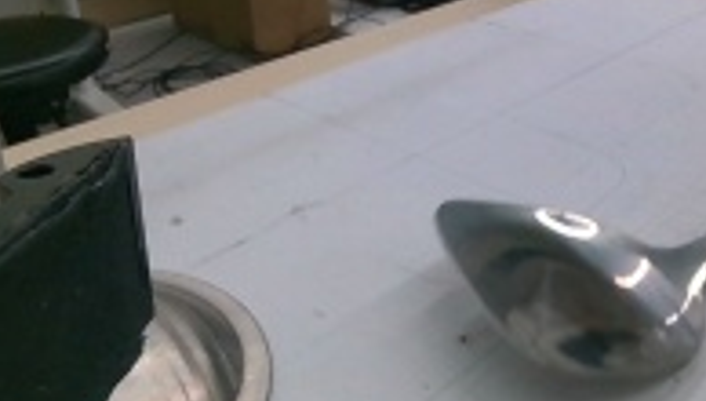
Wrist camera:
### Relative to pixel (551, 318), how far back does pixel (187, 118) sit (centimetres)? Round it.
24 cm.

### Order pixel (110, 74) and pixel (209, 304) by distance to the camera: which is closest?
Pixel (209, 304).

### Of the two, pixel (376, 311) and pixel (194, 198), which is closest to the camera?
Pixel (376, 311).

### Pixel (325, 300) is how far from the camera (centimetres)? Round it.
32 cm.

### Now find how far pixel (551, 318) is from pixel (209, 304). (Unit: centimetres) Round it.
13 cm.

### How far apart, point to point, are pixel (110, 74) and pixel (194, 198) (centimetres)? Round it.
202 cm.

